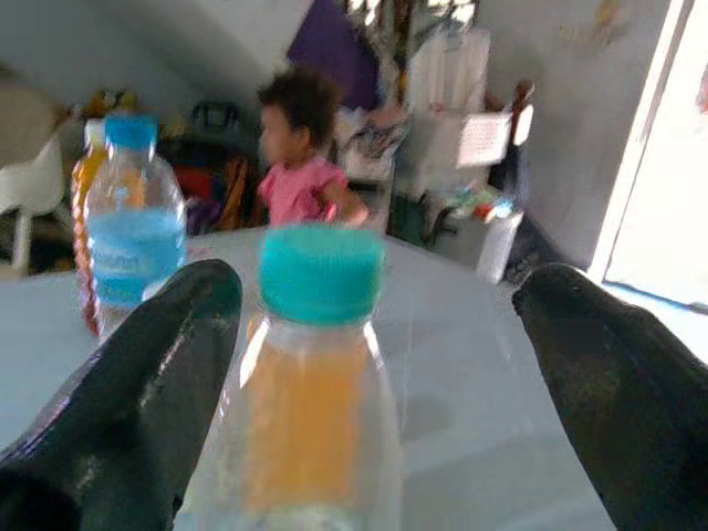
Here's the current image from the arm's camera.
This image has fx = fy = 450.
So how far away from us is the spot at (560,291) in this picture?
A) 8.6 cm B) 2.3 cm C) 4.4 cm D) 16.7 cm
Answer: A
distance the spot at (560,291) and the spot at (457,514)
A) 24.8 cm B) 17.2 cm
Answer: A
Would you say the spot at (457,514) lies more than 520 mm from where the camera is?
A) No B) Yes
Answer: A
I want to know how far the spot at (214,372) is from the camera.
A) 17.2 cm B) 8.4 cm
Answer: B
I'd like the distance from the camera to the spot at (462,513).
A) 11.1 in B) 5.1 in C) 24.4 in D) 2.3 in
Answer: A
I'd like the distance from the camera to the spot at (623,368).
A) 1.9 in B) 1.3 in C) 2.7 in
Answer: C
